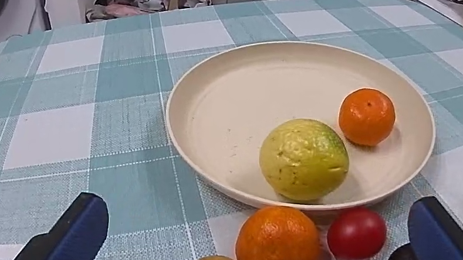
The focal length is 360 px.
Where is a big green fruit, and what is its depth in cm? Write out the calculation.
Position in the image: (304, 159)
Edge pixels: (265, 179), (341, 139)
Apparent span = √((341 − 265)² + (179 − 139)²) = 86 px
Physical span ≈ 4.8 cm
Depth = focal length × physical span ÷ apparent span = 360 × 4.8 ÷ 86 = 20.1 cm
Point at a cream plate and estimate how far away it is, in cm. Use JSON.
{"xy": [226, 103], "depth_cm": 29.3}
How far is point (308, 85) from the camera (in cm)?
31.9
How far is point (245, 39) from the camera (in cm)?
41.0
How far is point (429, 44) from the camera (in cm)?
41.8
